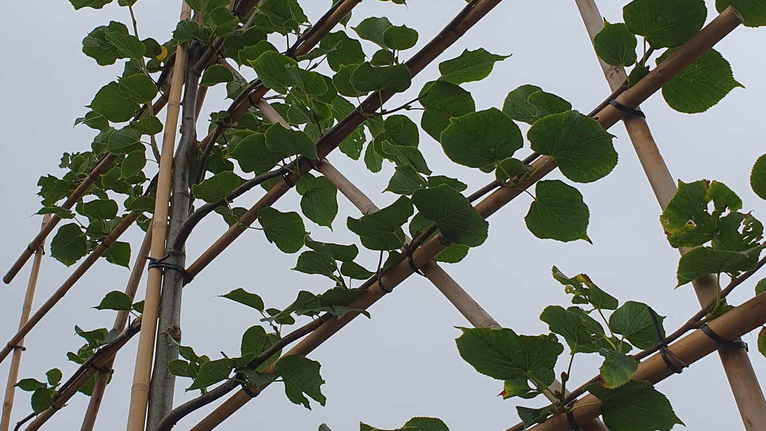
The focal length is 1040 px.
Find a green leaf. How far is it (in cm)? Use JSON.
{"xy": [509, 353], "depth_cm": 89.2}
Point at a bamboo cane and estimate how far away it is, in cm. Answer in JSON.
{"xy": [484, 210], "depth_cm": 103.5}
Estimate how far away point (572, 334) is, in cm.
90.2
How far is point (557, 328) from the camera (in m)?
0.905
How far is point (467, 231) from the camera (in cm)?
102.7
